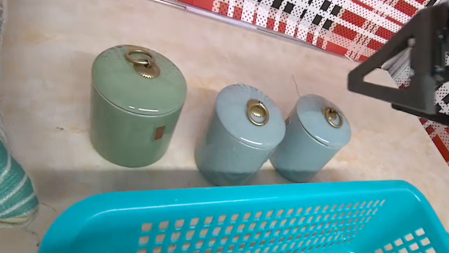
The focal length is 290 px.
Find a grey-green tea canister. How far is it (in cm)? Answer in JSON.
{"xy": [139, 84], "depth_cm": 25.3}
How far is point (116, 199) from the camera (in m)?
0.17
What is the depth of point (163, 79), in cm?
26.9
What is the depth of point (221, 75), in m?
0.46
